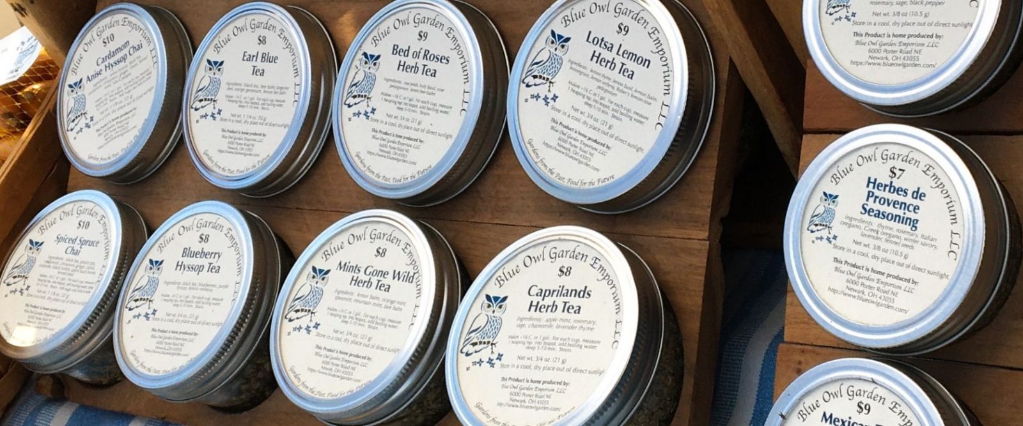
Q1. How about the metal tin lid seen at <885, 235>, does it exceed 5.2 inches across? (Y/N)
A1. N.

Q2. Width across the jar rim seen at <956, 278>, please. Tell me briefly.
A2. I'd put it at 3 inches.

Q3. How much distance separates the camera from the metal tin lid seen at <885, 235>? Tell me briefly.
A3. It's about 18 inches away.

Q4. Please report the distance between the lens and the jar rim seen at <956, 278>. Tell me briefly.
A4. Looks like 17 inches.

